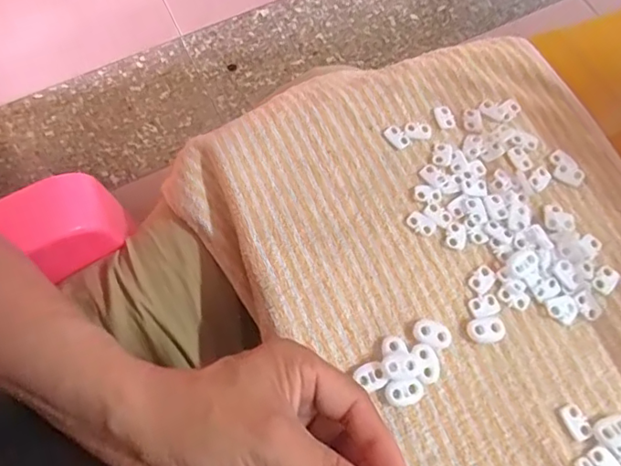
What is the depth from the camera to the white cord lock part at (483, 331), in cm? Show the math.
Opposite edges: (466, 330), (505, 330)
True size across the line of sight ≈ 2.5 cm
Size in pixels = 505 - 466 = 39 px
Focal length ≈ 520 px
Distance from the camera = focal length × true size / size in pixels = 520 × 2.5 / 39 = 33.3 cm
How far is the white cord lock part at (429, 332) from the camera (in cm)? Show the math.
Opposite edges: (413, 326), (451, 342)
True size across the line of sight ≈ 2.6 cm
Size in pixels = √((451 - 413)² + (342 - 326)²) = 41 px
Distance from the camera = focal length × true size / size in pixels = 520 × 2.6 / 41 = 33.0 cm
